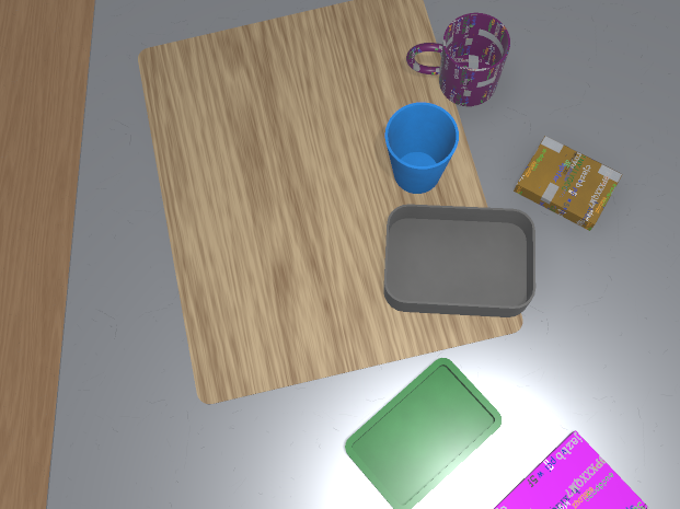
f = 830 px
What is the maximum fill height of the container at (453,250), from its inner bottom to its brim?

About 0.040 m.

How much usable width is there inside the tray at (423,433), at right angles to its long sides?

About 0.081 m.

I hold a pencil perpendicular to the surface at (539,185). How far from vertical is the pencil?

About 0°.

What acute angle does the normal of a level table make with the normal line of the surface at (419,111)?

About 83°.

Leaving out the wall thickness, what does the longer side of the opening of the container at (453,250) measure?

About 0.158 m.

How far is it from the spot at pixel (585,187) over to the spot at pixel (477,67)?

About 0.202 m.

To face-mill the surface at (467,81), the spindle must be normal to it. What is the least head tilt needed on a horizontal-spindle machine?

About 1°.

